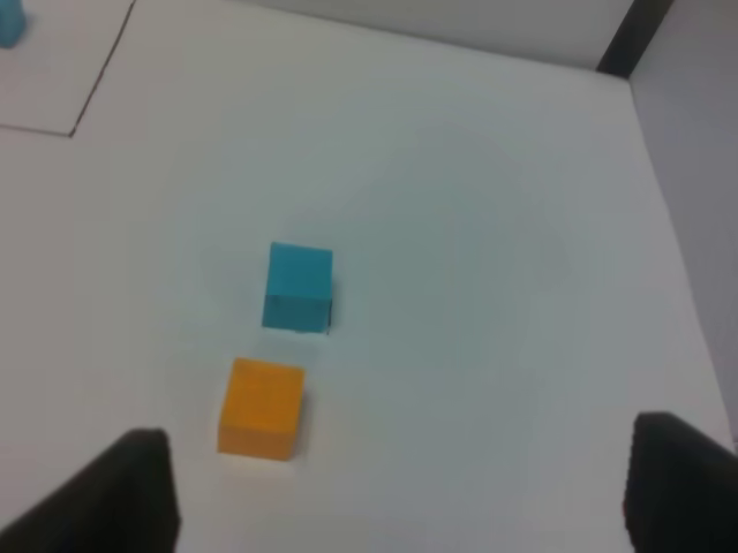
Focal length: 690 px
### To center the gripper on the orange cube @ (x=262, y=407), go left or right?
Left

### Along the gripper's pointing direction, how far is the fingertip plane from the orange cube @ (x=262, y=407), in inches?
8.7 inches

